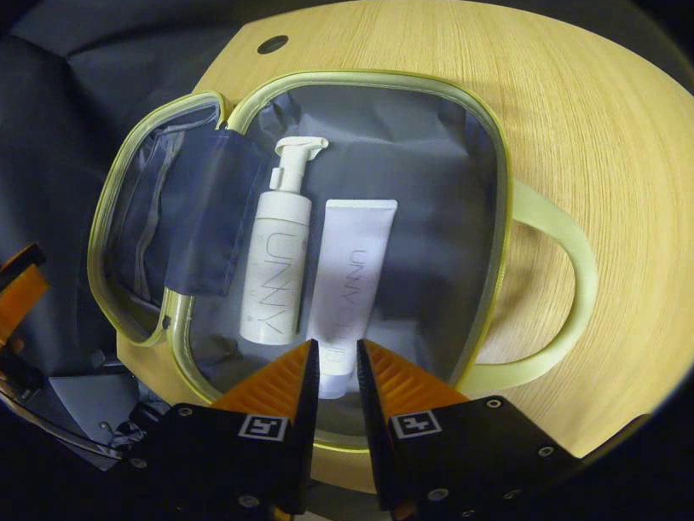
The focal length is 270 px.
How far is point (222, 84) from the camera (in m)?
0.348
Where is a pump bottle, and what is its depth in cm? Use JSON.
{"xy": [275, 262], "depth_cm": 19.5}
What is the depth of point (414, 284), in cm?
19.0
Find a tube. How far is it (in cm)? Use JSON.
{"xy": [349, 279], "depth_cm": 19.7}
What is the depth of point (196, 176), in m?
0.211
